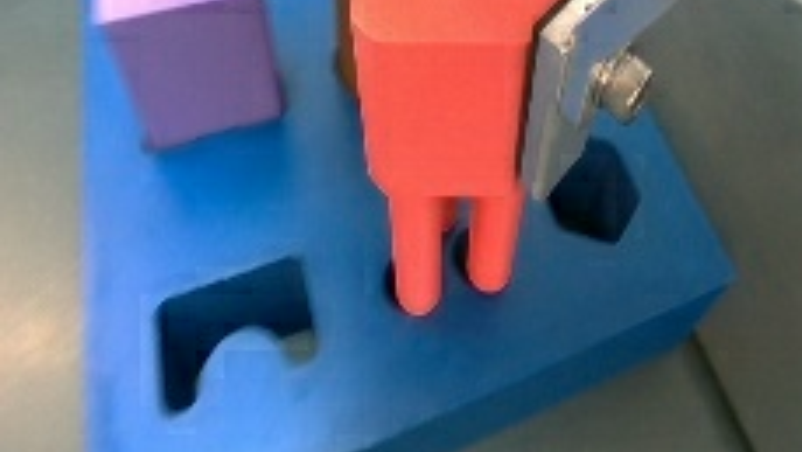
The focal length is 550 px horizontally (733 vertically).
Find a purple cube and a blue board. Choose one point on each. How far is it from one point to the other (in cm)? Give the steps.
Purple cube: at (187, 33), depth ≈ 18.5 cm
Blue board: at (211, 436), depth ≈ 16.9 cm
Difference across the image ≈ 9.8 cm
Depth difference = 18.5 - 16.9 = 1.6 cm
Total distance = √(difference across the image² + depth difference²) = √(9.8² + 1.6²) = 9.9 cm
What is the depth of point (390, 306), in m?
0.19
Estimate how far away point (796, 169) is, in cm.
22.9
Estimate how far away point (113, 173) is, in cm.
20.7
